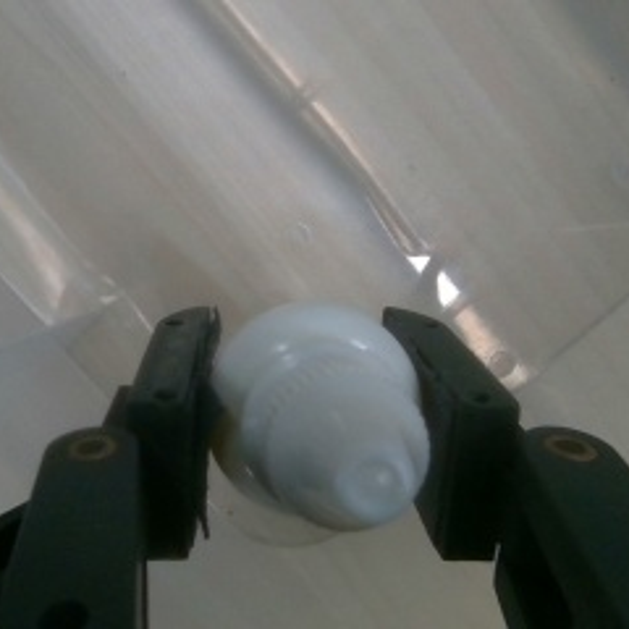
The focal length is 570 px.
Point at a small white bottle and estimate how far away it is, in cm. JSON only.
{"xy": [323, 449], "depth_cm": 6.7}
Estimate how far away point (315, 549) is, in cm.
16.7
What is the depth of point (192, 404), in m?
0.08
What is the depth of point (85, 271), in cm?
15.4
